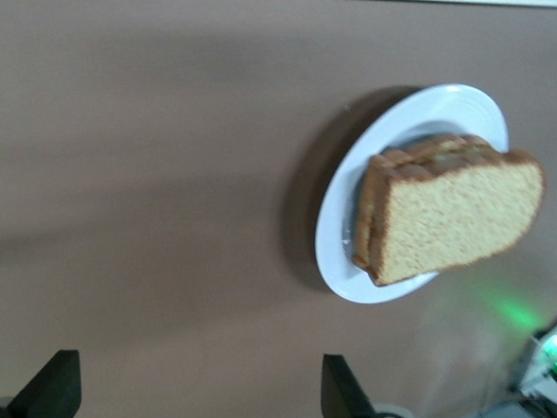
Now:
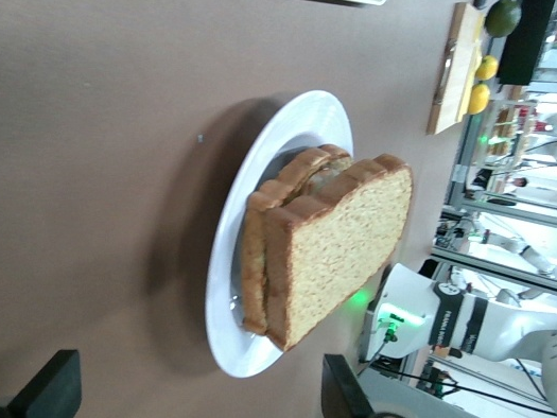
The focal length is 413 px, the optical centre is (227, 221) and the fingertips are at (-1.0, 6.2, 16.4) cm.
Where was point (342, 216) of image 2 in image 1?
[446, 188]
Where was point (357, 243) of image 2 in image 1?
[463, 219]
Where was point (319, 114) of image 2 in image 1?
[463, 105]
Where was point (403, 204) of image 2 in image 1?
[529, 199]
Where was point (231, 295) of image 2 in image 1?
[343, 229]
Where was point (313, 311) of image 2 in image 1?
[409, 262]
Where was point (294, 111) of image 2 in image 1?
[429, 99]
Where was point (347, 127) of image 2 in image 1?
[501, 126]
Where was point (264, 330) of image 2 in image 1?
[366, 266]
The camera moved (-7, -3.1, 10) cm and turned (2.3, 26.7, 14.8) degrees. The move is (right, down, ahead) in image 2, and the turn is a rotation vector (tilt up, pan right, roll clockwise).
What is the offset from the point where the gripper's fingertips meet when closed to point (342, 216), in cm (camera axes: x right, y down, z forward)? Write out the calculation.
In image 1: (446, 188)
Lens distortion: small
With the camera's turn undone = (446, 188) rotated by (-2.3, -26.7, -14.8) degrees = (226, 182)
Parallax in x = 226 − 342 = -116 px
Pixels from centre = 226 − 227 = -1 px
Depth = (focal length × move right − pixels from centre × move ahead) ÷ parallax = (413 × (-7) − (-1) × 10) ÷ (-116) = (-2891 − (-10)) ÷ (-116) = -2881 ÷ (-116) = 24.8 cm
Right of the camera = (x − centre x) × depth ÷ focal length = (342 − 227) × 24.8 ÷ 413 = 6.9 cm
Down from the camera = (y − centre y) × depth ÷ focal length = (216 − 221) × 24.8 ÷ 413 = -0.3 cm
Offset = (right, down, depth) − fingertips = (6.9, -0.3, 24.8) − (-1.0, 6.2, 16.4) = (7.9, -6.5, 8.4) cm
Between the fingers? no
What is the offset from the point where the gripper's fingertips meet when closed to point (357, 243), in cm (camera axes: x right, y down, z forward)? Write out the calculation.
In image 1: (463, 219)
Lens distortion: small
With the camera's turn undone = (463, 219) rotated by (-2.3, -26.7, -14.8) degrees = (246, 206)
Parallax in x = 246 − 357 = -111 px
Pixels from centre = 246 − 227 = 19 px
Depth = (focal length × move right − pixels from centre × move ahead) ÷ parallax = (413 × (-7) − 19 × 10) ÷ (-111) = (-2891 − 190) ÷ (-111) = -3081 ÷ (-111) = 27.8 cm
Right of the camera = (x − centre x) × depth ÷ focal length = (357 − 227) × 27.8 ÷ 413 = 8.8 cm
Down from the camera = (y − centre y) × depth ÷ focal length = (243 − 221) × 27.8 ÷ 413 = 1.5 cm
Offset = (right, down, depth) − fingertips = (8.8, 1.5, 27.8) − (-1.0, 6.2, 16.4) = (9.8, -4.7, 11.4) cm
Between the fingers? no
